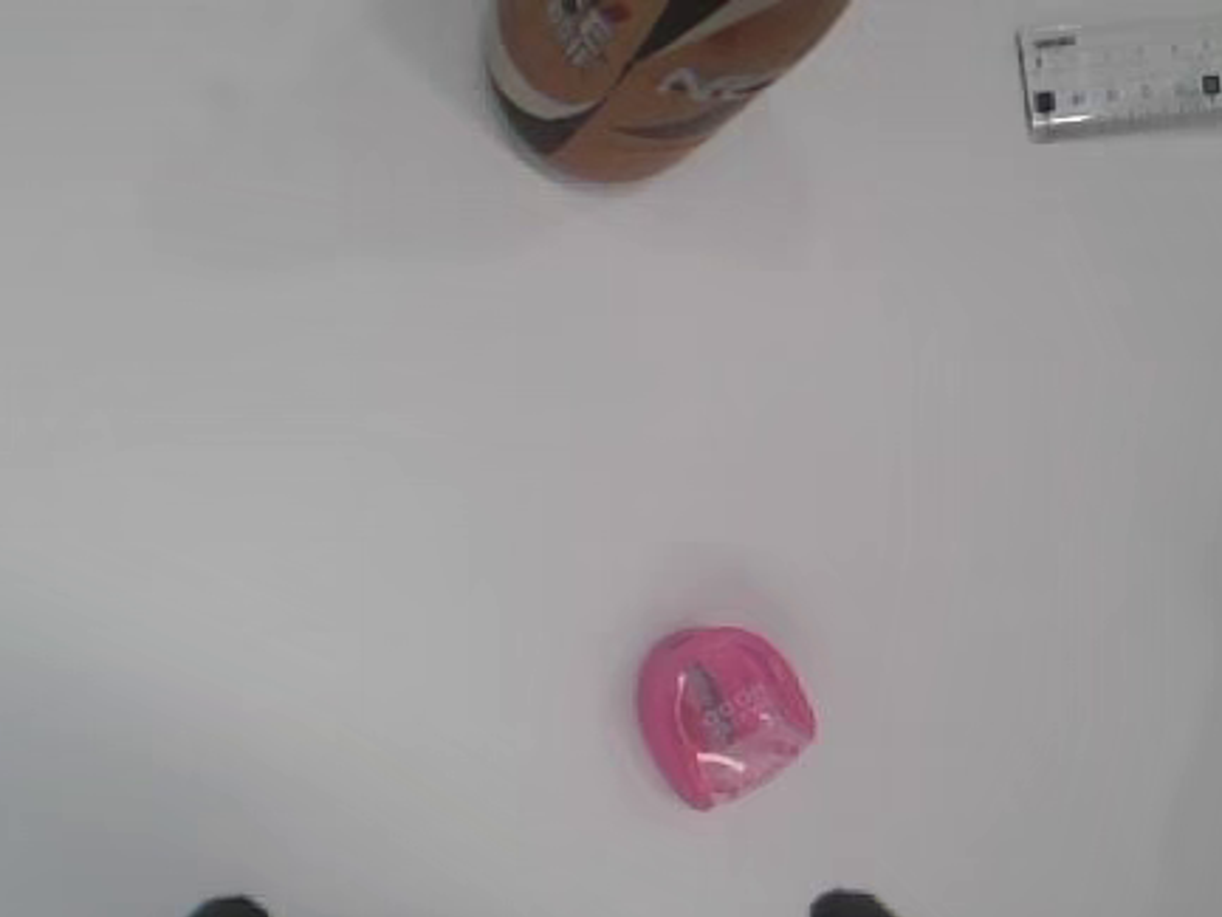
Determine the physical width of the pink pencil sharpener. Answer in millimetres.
Somewhere near 39 millimeters.
